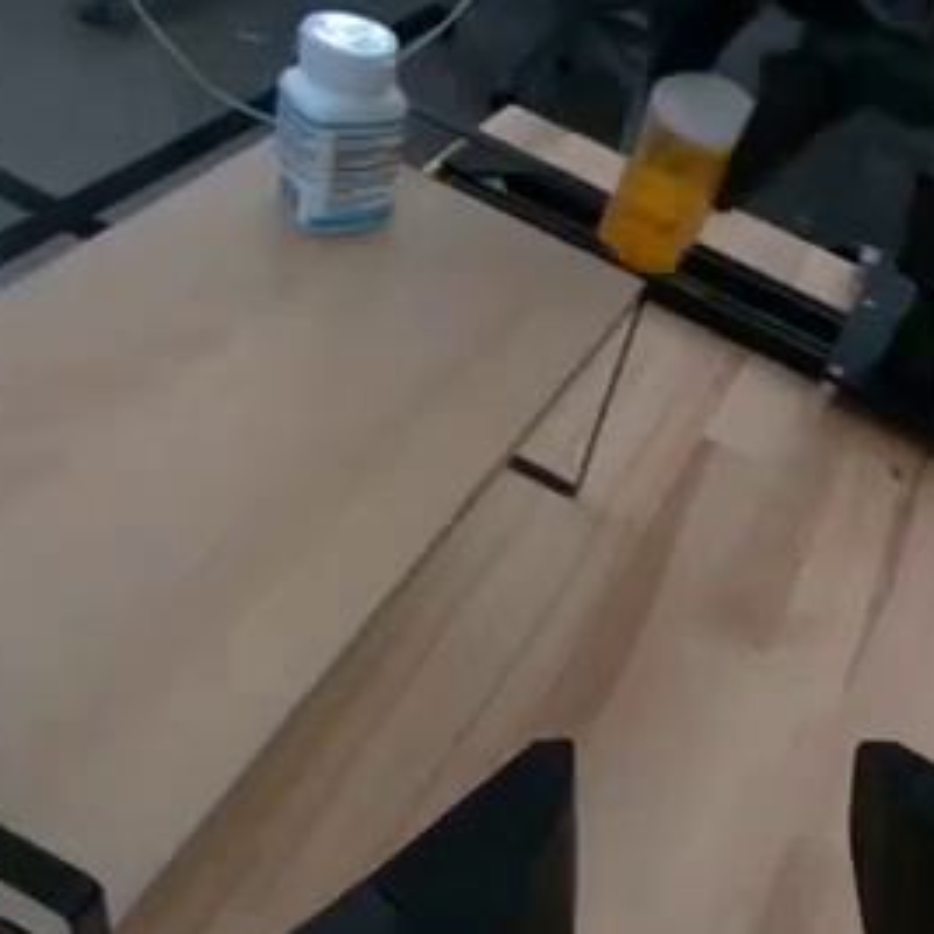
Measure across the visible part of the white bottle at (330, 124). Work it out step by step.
True size: about 5.5 cm
Endpoints: (274, 124), (404, 124)
Size in the image = 404 - 274 = 130 px
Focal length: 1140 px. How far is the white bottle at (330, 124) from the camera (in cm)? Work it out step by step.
Depth = focal length * true size / size in the image = 1140 * 5.5 / 130 = 48.2 cm
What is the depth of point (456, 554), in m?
0.612
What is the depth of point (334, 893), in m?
0.468
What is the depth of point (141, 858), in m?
0.304
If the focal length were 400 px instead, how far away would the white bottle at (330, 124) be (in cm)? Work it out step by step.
Depth = focal length * true size / size in the image = 400 * 5.5 / 130 = 16.9 cm
